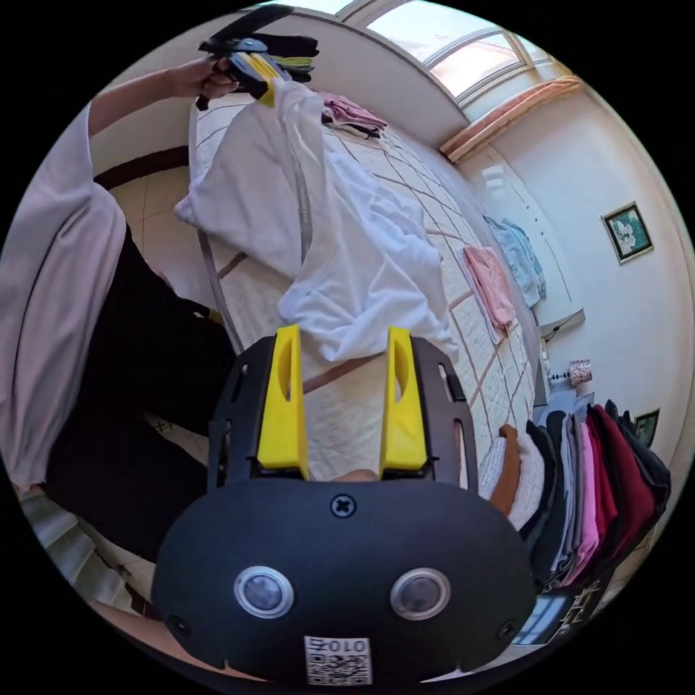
Prompt: What's the camera's distance to pixel (461, 307)?
Response: Around 42.3 centimetres.

Prompt: Need the camera-distance difference: pixel (502, 239) minus pixel (490, 468).
Response: Around 84.1 centimetres.

Prompt: From the camera, how far is pixel (489, 389)?
Response: Around 42.6 centimetres.

Prompt: Depth to pixel (245, 308), please.
Response: Around 22.8 centimetres.

Prompt: Could you check which is nearer to the camera, pixel (408, 457) or pixel (275, 276)?
Response: Pixel (408, 457).

